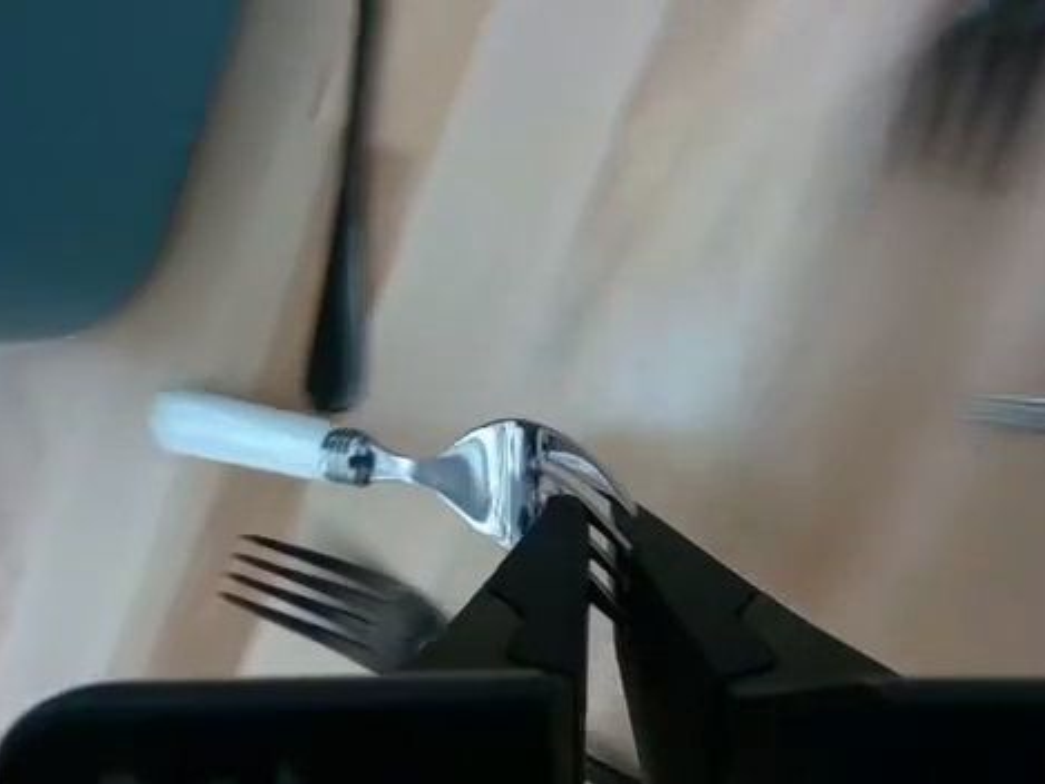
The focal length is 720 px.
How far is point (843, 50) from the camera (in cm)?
14.8
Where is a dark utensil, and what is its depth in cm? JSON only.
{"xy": [339, 335], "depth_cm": 18.5}
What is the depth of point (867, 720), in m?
0.037
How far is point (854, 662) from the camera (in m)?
0.061
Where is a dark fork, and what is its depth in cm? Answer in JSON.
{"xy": [988, 59], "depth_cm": 13.9}
